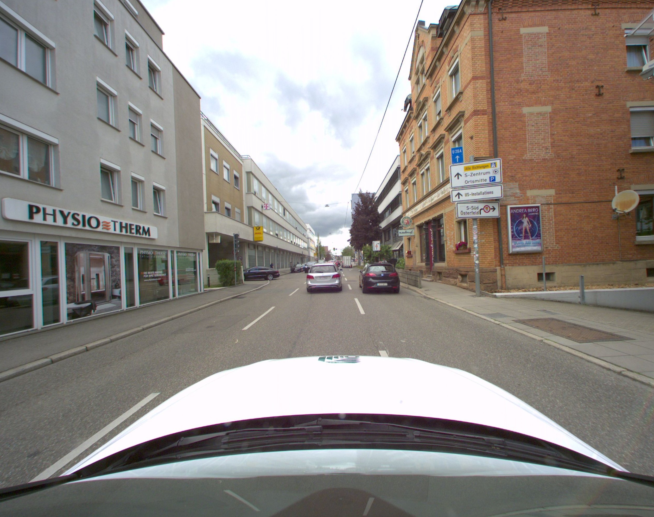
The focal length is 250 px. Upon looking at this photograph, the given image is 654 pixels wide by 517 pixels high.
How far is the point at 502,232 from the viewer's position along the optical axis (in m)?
9.80

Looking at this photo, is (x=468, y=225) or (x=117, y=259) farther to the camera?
(x=468, y=225)

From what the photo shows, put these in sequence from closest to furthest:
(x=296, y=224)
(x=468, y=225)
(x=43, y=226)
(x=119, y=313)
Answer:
(x=43, y=226) < (x=119, y=313) < (x=468, y=225) < (x=296, y=224)

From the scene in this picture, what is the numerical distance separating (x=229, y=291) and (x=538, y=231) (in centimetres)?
1537

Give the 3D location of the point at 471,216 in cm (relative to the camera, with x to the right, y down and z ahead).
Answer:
(538, -156, 922)

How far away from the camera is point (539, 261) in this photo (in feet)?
31.9

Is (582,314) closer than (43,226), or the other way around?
(582,314)

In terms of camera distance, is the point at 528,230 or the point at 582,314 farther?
the point at 528,230

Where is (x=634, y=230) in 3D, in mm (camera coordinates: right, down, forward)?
(14845, -1343, 11669)

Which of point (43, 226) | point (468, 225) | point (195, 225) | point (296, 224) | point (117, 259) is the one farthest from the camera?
point (296, 224)

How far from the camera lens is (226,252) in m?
28.9

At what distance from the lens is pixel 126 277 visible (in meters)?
9.93

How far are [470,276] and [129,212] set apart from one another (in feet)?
45.7

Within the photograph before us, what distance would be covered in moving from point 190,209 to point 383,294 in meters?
11.3

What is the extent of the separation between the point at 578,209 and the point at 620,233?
1861 mm

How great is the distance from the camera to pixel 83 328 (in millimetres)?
6893

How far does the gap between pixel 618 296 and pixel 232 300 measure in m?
15.5

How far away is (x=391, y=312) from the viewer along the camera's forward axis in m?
7.40

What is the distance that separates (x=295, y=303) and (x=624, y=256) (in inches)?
513

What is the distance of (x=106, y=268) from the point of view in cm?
913

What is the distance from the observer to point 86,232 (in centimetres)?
825

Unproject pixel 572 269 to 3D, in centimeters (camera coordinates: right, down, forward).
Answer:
(966, 42, 960)

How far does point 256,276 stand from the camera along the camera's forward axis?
24647 millimetres
